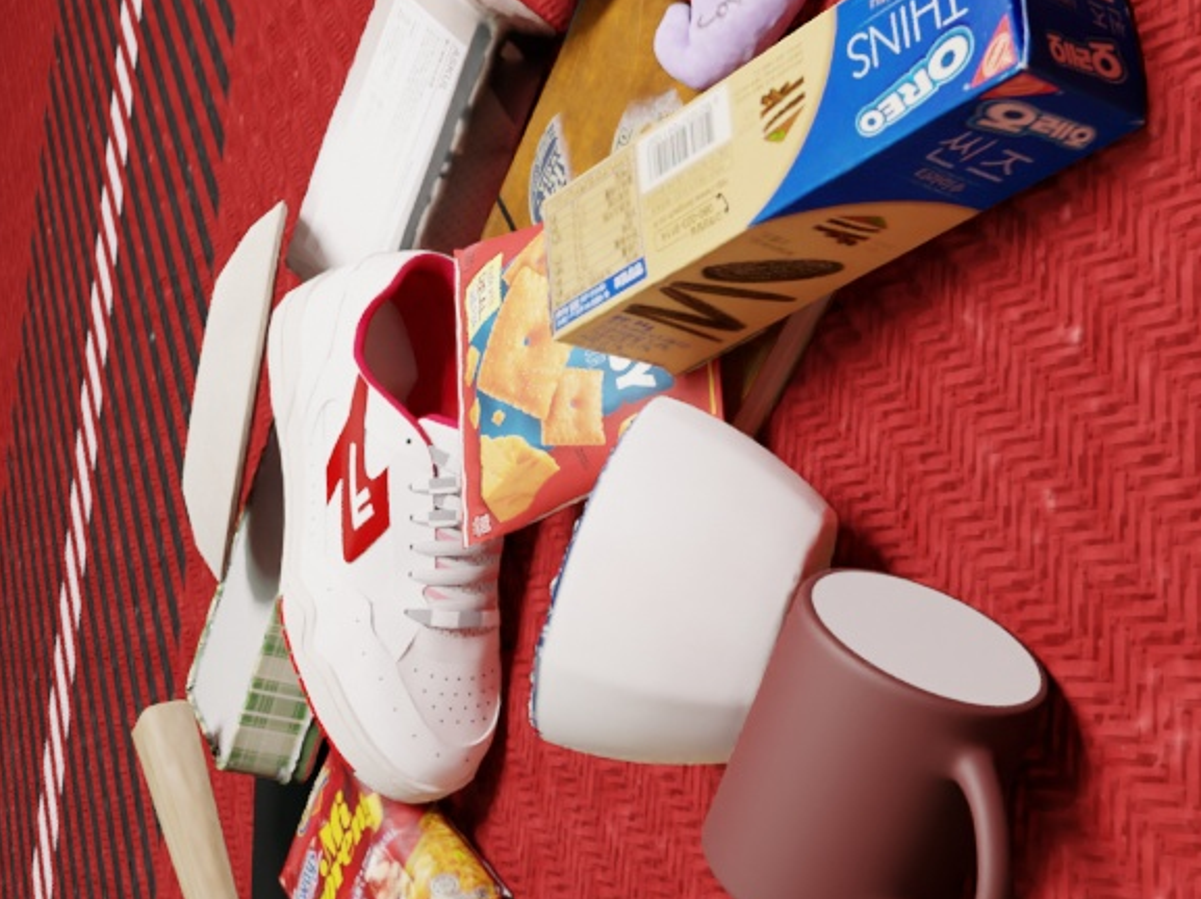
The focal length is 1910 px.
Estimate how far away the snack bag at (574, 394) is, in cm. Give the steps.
Opposite edges: (535, 224), (535, 522)
Physical size ≈ 11.3 cm
Size in the image = 522 - 224 = 298 px
Depth = focal length * physical size / size in the image = 1910 * 11.3 / 298 = 72.4 cm
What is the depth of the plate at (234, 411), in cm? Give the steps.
Opposite edges: (275, 204), (212, 572)
Physical size ≈ 18.3 cm
Size in the image = sqrt((275 - 212)^2 + (572 - 204)^2) = 373 px
Depth = focal length * physical size / size in the image = 1910 * 18.3 / 373 = 93.7 cm
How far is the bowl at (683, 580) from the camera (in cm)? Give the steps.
Opposite edges: (753, 438), (593, 756)
Physical size ≈ 11.2 cm
Size in the image = sqrt((753 - 593)^2 + (756 - 438)^2) = 356 px
Depth = focal length * physical size / size in the image = 1910 * 11.2 / 356 = 60.1 cm
